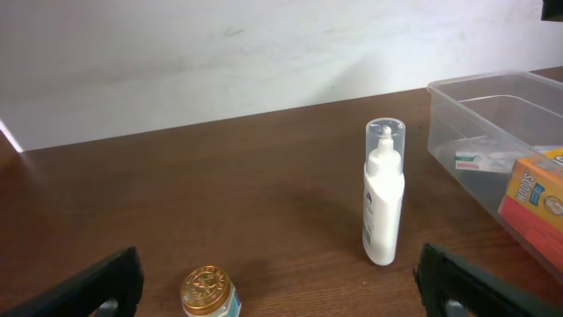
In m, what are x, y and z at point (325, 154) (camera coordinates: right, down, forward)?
(0.069, -0.008, 0.455)

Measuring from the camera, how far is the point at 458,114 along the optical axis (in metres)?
0.336

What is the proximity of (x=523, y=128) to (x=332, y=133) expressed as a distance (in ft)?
0.895

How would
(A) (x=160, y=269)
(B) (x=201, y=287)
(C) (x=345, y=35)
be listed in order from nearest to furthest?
(B) (x=201, y=287), (A) (x=160, y=269), (C) (x=345, y=35)

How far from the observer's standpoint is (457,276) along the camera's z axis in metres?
0.075

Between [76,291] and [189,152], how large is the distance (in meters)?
0.475

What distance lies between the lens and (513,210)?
0.279 meters

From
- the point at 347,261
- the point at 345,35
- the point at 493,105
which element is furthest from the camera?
the point at 345,35

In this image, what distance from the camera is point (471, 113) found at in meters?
0.308

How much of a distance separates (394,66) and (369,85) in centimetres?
6.3

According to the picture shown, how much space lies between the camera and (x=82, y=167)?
53.0 cm

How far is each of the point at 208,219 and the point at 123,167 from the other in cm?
24.6

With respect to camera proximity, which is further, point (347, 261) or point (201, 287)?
point (347, 261)

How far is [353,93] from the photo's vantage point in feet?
2.043

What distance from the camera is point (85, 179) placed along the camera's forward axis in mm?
493

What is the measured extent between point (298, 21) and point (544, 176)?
0.450 meters

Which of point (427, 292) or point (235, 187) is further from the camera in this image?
point (235, 187)

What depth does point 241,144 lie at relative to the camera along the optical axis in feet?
1.710

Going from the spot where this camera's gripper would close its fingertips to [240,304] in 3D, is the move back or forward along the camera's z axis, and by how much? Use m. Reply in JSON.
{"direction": "forward", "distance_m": 0.162}

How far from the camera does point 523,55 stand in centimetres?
60.5

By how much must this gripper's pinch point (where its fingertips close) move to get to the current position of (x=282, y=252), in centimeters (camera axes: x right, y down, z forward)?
(0.2, 6.6, 21.1)

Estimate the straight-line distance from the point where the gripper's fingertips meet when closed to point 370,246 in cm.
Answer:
19.6

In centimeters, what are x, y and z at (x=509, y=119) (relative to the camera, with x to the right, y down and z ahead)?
(32.5, -5.7, 40.3)

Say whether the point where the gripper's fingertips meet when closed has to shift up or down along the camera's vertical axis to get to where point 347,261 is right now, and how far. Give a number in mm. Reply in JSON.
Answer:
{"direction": "down", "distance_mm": 69}

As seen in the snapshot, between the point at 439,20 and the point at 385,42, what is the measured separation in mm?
108

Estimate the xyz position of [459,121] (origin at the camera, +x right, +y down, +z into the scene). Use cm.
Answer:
(21.1, -4.5, 33.8)

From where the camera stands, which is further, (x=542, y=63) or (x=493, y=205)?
(x=542, y=63)
